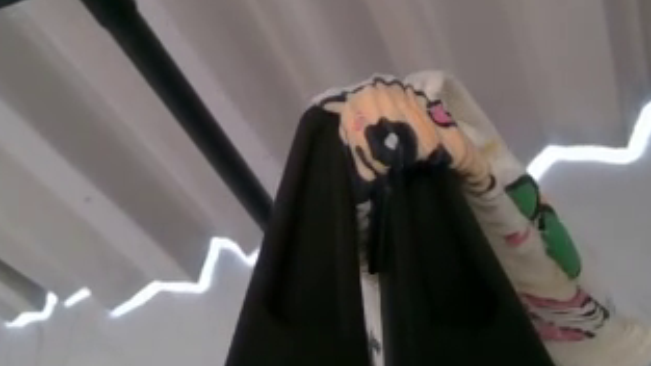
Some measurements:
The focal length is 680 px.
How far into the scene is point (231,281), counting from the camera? 154.7 cm
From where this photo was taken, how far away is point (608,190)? 135.7 cm
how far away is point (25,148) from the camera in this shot 117.0 cm
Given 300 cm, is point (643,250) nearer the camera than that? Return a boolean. true
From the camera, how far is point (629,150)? 136.0 cm
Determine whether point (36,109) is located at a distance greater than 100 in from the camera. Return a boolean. false
